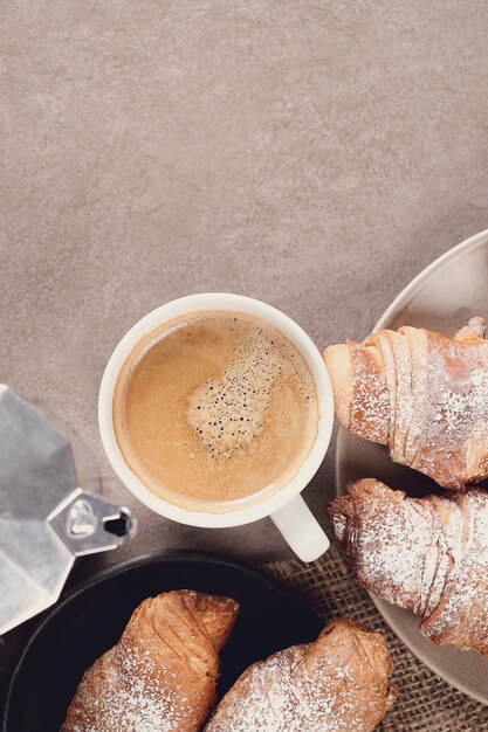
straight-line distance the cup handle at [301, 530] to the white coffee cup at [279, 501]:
1.4 cm.
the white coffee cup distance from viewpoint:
45.8 cm.
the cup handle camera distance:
46.1 cm.
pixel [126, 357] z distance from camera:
45.7 cm.
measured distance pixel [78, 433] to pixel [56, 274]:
6.9 cm.
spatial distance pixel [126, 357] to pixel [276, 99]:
15.0 cm.
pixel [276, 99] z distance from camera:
53.7 cm.
